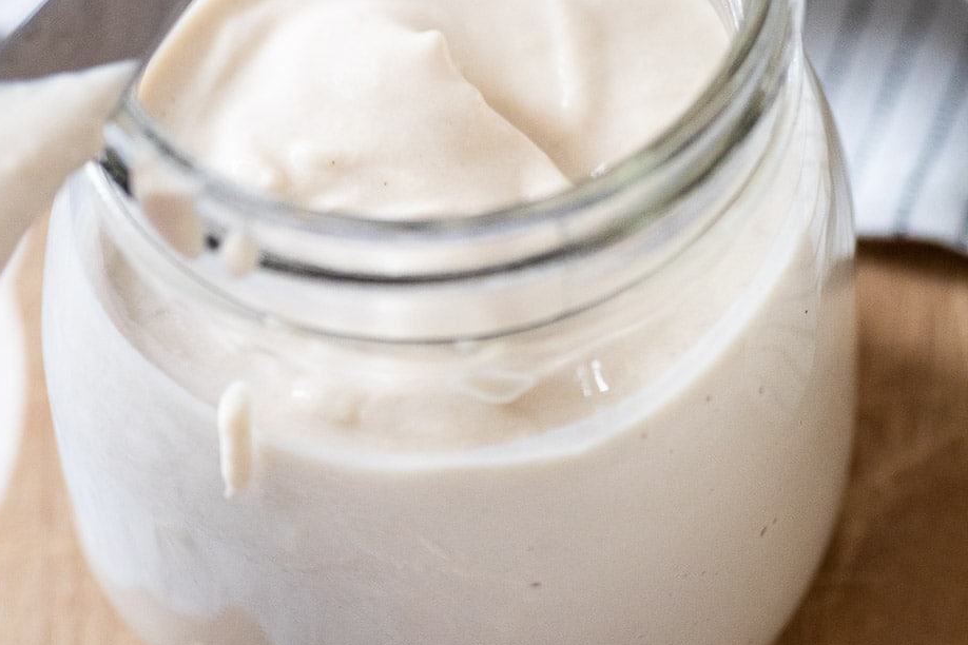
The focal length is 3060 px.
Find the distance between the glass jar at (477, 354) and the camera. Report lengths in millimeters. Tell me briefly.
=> Seen from the camera, the glass jar at (477, 354) lies at a depth of 307 millimeters.
